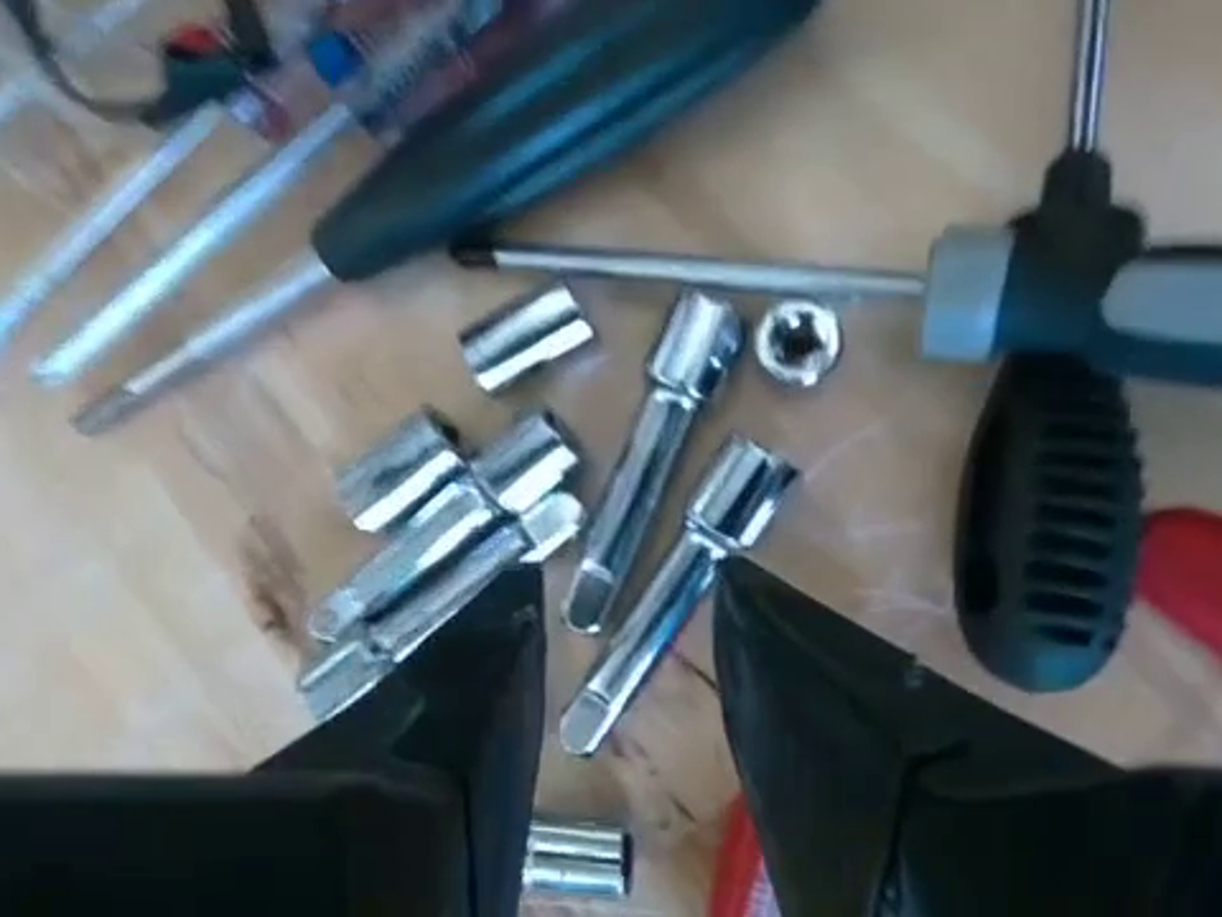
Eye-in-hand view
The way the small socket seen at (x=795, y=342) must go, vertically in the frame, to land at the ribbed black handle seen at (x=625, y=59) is up.
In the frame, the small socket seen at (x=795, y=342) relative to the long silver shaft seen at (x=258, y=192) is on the right.
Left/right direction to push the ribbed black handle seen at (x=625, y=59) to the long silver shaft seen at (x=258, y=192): left.
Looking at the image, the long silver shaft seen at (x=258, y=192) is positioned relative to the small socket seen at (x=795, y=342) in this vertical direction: up.
